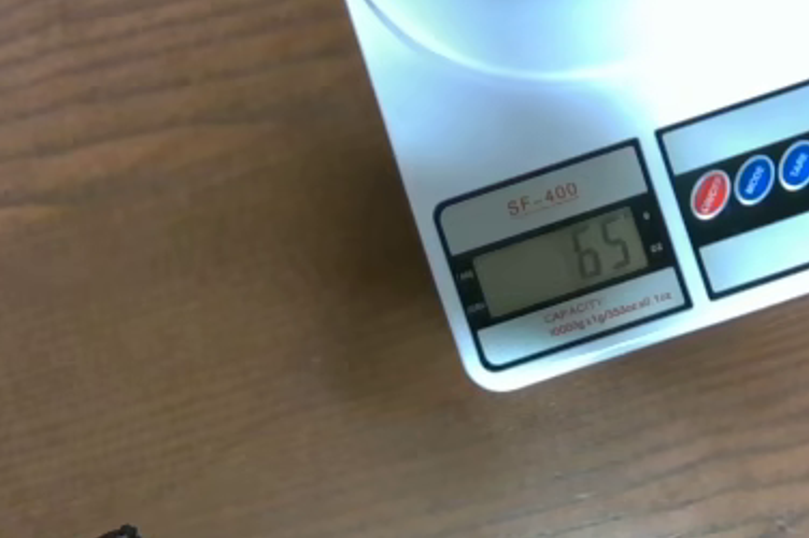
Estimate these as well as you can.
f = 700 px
Q: Hit the display at (588, 252) sideways toward the nearest side edge of the frame. Which way is that, left or right?
A: Right
Q: Hit the display at (588, 252) from its right side, as seen in the image: would it move toward the picture's middle?
A: Yes
Q: Suppose a robot drags the white scale at (646, 130) a little to the left. Relative to the image, is that toward the centre or away from the centre?
A: Toward the centre
